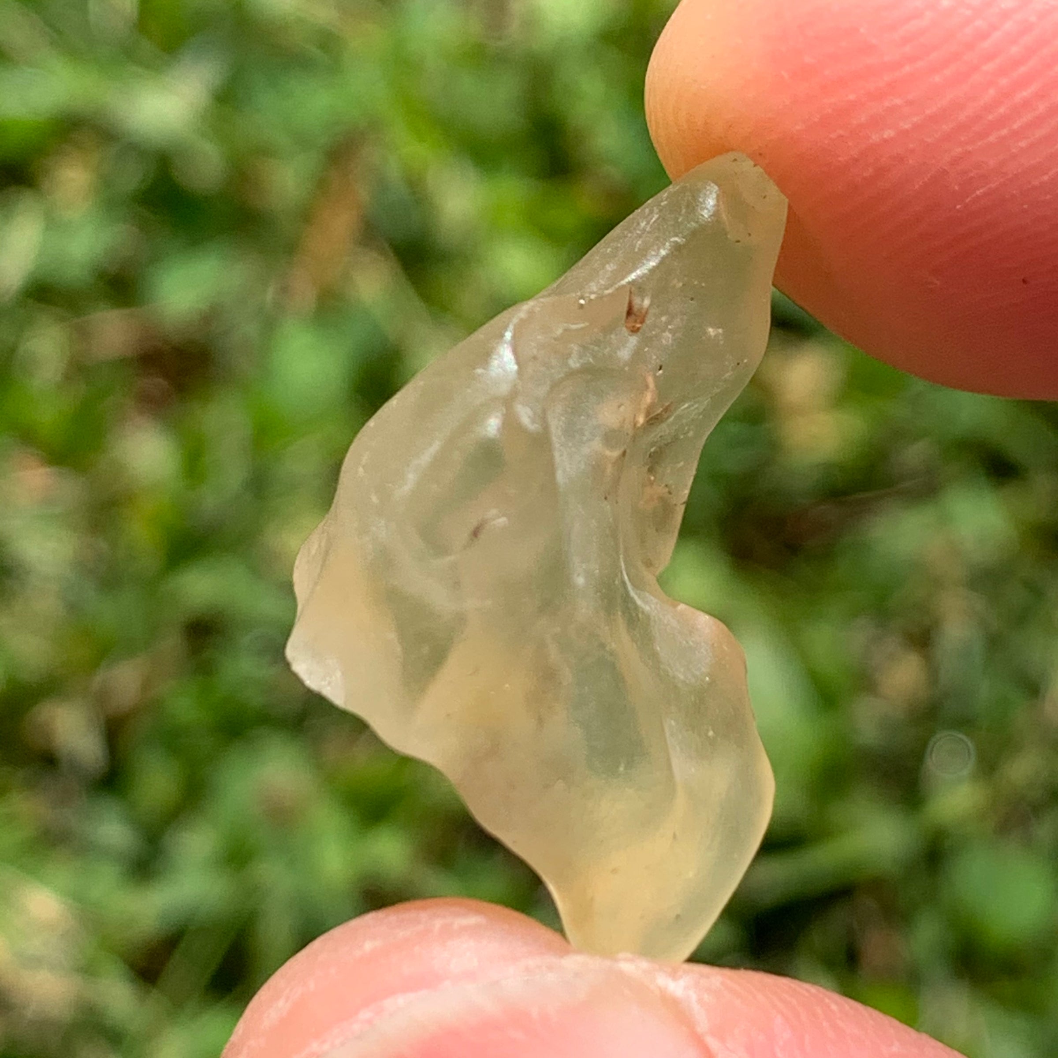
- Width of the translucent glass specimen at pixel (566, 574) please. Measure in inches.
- About 0.7 in.
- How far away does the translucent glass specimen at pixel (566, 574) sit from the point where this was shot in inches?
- About 2.8 in.
